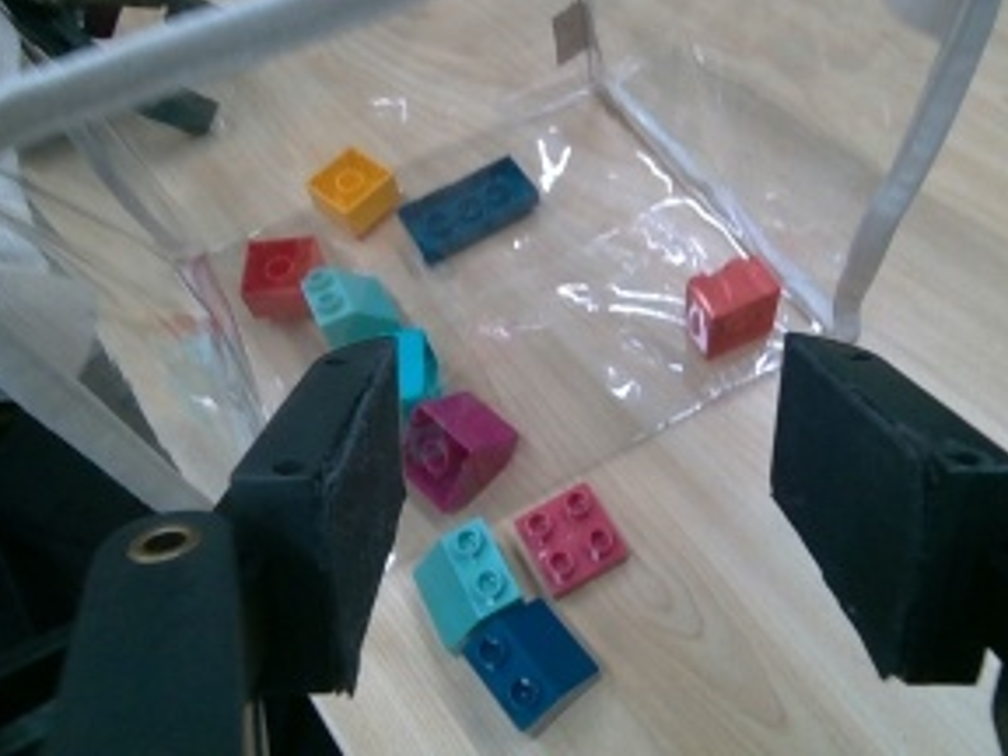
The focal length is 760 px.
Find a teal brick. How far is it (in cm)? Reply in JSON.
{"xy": [463, 575], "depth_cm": 25.4}
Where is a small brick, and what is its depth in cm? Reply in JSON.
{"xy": [572, 540], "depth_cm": 27.4}
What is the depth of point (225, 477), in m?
0.315
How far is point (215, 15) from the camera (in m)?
0.125
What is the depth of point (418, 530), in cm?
29.4
